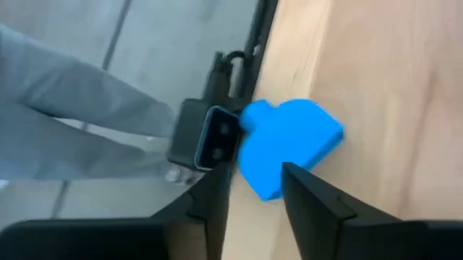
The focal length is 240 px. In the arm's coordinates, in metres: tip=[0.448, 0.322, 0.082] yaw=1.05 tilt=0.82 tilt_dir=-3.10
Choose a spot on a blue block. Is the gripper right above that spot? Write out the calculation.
Blue block: pixel (289, 145)
Where the gripper would land: (276, 178)
Offset right in the picture ~ 0.009 m
Offset up in the picture ~ 0.018 m
Picture right, in the arm's axes = (cos(yaw), sin(yaw)) = (cos(1.05), sin(1.05)) = (0.498, 0.867)
Picture up, in the arm's axes = (-sin(yaw), cos(yaw)) = (-0.867, 0.498)
Move = offset right * picture right + offset up * picture up = 0.009 * (0.498, 0.867) + 0.018 * (-0.867, 0.498) = (-0.011, 0.017) m
Target = tip + move = (0.448, 0.322) + (-0.011, 0.017) = (0.437, 0.339) m
Length of the move = sqrt((-0.011)**2 + 0.017**2) = 0.02025 m
Lined up (within 0.02 m)? 0.02025 >= 0.02, so no
